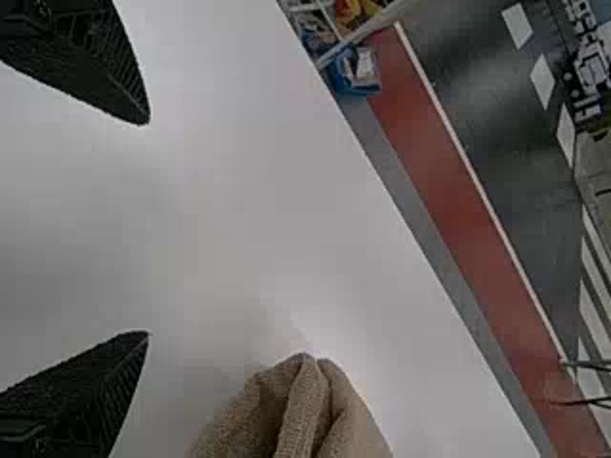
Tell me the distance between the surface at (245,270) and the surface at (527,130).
Approximately 4.88 m

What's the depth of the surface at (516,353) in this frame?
Approximately 2.64 m

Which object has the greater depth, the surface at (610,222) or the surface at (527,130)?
The surface at (610,222)

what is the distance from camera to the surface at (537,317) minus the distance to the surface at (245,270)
Approximately 2.73 m

